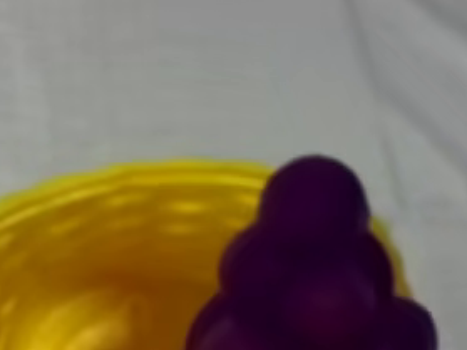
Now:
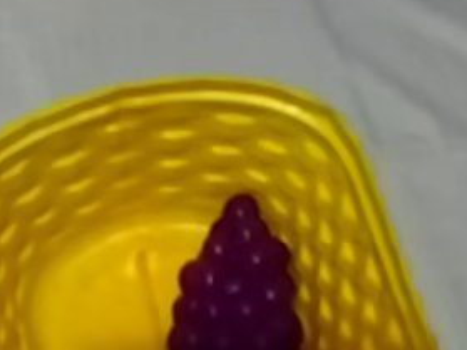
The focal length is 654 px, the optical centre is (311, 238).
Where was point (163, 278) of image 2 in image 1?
[160, 333]
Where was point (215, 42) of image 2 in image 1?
[236, 61]
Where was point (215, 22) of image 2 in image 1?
[238, 36]
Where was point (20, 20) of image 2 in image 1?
[20, 9]
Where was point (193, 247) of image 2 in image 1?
[191, 306]
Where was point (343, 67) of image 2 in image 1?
[375, 108]
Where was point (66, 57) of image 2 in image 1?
[67, 61]
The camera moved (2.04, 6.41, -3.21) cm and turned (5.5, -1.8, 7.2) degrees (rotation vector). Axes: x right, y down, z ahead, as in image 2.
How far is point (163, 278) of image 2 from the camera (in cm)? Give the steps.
Match in image 1: (160, 333)
Lens distortion: too large to triangulate
Depth by eye ≈ 33.0 cm
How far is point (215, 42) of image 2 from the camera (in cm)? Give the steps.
Match in image 1: (236, 61)
Lens distortion: too large to triangulate
Depth by eye ≈ 39.5 cm
